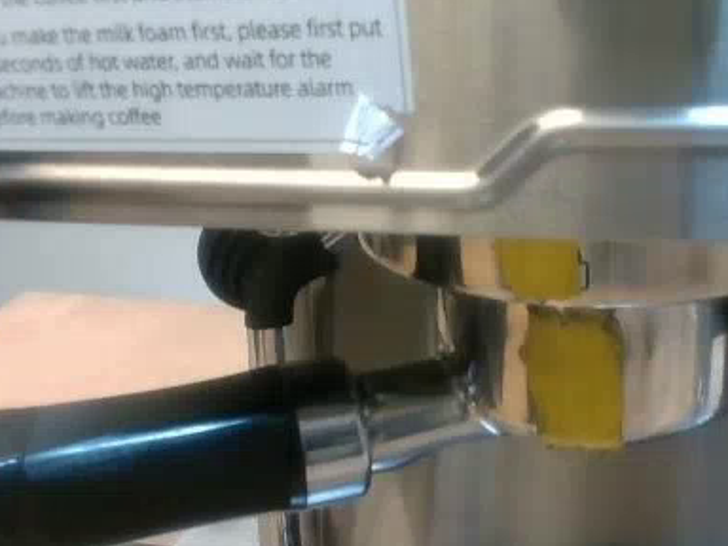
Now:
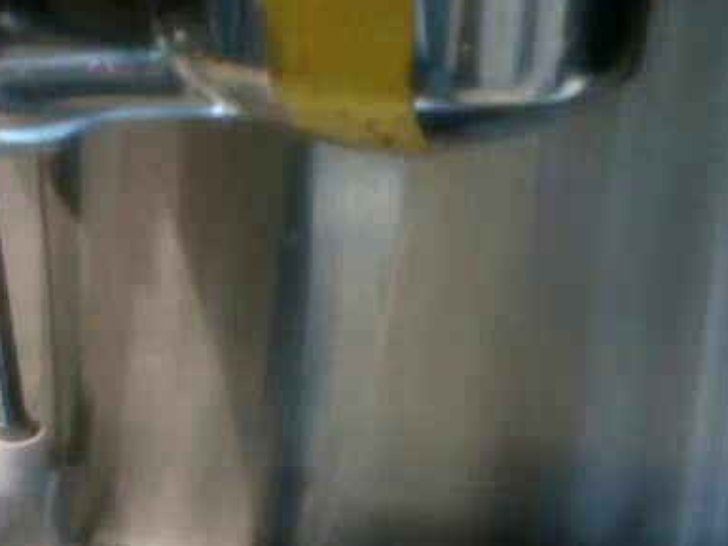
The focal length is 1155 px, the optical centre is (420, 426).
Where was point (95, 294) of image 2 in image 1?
hidden
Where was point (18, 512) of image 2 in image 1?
out of view
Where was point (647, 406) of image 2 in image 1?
out of view
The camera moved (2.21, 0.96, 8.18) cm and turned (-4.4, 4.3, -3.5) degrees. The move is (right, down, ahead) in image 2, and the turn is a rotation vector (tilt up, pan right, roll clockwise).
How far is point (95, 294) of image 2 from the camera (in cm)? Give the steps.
Match in image 1: hidden, so can't triangulate
Estimated depth ≈ 22.4 cm
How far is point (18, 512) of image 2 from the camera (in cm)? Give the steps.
Match in image 1: out of view, so can't triangulate
Estimated depth ≈ 24.8 cm
